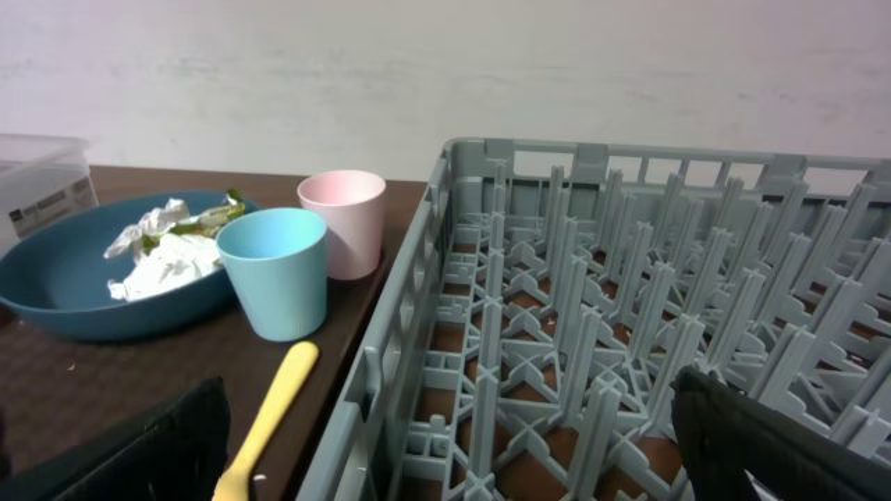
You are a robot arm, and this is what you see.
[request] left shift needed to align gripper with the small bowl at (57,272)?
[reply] Yes
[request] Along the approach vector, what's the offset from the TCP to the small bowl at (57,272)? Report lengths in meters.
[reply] Roughly 0.272 meters
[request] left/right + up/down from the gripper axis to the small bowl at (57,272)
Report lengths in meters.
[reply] 0.337 meters left / 0.110 meters down
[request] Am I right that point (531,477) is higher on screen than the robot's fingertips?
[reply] No
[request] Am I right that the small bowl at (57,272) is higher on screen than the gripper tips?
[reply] Yes
